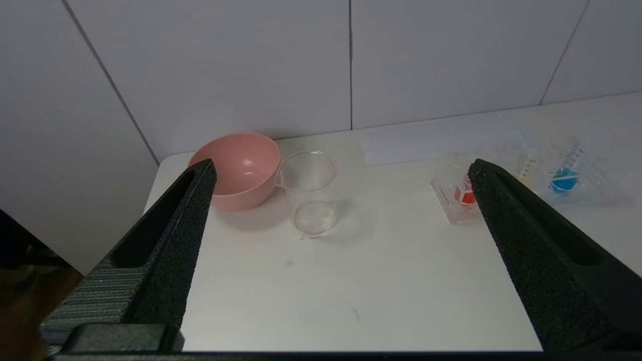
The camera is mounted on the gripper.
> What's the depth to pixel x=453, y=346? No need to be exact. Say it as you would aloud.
Thirty-six centimetres.
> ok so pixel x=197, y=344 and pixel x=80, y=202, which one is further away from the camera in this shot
Pixel x=80, y=202.
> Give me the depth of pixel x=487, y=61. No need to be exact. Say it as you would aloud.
Fifty-nine centimetres.
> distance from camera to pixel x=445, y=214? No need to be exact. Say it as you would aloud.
Forty-eight centimetres.
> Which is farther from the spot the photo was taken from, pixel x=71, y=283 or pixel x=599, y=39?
Pixel x=71, y=283.
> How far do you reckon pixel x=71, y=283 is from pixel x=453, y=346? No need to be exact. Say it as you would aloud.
One hundred fifty-four centimetres.
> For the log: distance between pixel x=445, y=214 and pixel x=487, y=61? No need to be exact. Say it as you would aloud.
Thirty-one centimetres.
